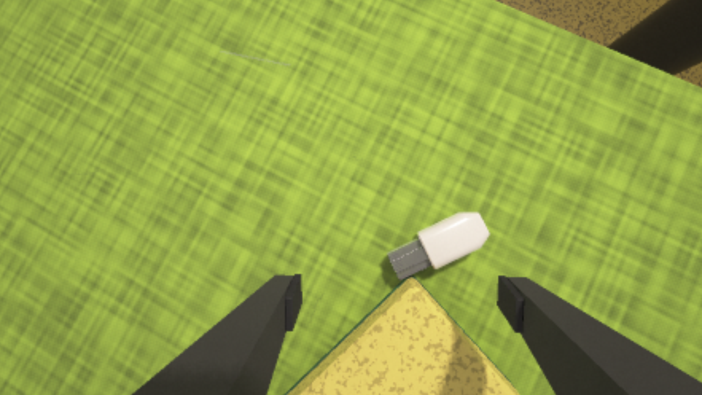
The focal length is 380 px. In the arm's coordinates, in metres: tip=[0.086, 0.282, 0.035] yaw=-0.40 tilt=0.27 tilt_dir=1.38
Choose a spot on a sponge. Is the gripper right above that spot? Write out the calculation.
Sponge: at (398, 392)
Spot straight below the gripper: (396, 269)
Gap right in the image ≈ -0.001 m
Gap up in the image ≈ -0.039 m
Image right, in the arm's axes = (cos(yaw), sin(yaw)) = (cos(-0.40), sin(-0.40)) = (0.921, -0.389)
Image up, in the arm's axes = (-sin(yaw), cos(yaw)) = (0.389, 0.921)
Move = gap right × image right + gap up × image up = -0.001 × (0.921, -0.389) + (-0.039) × (0.389, 0.921) = (-0.016, -0.036) m
New position = tip + move = (0.086, 0.282) + (-0.016, -0.036) = (0.070, 0.246) m
Distance to move = √((-0.016)² + (-0.036)²) = 0.039 m
Lined up (within 0.02 m)? 0.039 ≥ 0.02, so no
